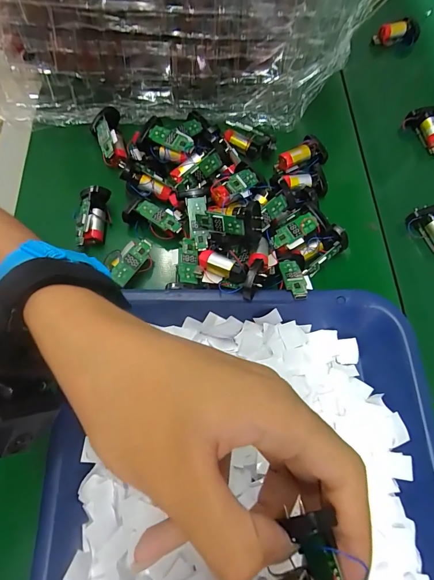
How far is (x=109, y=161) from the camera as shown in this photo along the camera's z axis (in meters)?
0.313

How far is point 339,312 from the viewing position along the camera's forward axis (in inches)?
10.26

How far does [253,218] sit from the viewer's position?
250 mm

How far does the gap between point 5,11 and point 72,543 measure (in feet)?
1.202

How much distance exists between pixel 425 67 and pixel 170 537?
0.565 meters

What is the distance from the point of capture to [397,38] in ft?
1.390

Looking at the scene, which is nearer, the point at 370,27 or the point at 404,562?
the point at 404,562

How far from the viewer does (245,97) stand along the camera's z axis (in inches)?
13.02

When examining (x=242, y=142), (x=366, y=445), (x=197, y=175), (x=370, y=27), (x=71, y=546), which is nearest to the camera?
(x=71, y=546)

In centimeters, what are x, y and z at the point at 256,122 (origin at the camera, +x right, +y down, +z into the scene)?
(4.1, -17.4, 35.2)

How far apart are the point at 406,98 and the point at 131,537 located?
1.878 feet

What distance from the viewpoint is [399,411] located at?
0.790 ft

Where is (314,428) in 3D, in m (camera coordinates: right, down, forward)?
(0.035, 0.050, 0.122)

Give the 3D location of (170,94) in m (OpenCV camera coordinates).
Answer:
(-0.046, -0.196, 0.339)

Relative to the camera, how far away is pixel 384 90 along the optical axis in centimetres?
46.5

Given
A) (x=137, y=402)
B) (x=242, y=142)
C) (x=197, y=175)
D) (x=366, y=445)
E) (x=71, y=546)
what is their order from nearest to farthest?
(x=137, y=402)
(x=71, y=546)
(x=366, y=445)
(x=197, y=175)
(x=242, y=142)

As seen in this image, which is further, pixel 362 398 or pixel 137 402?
pixel 362 398

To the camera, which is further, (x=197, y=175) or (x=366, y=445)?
(x=197, y=175)

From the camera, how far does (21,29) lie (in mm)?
266

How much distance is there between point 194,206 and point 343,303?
141 millimetres

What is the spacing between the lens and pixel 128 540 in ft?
0.679

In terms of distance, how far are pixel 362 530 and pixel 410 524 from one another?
0.135m

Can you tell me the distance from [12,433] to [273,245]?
21.1 centimetres
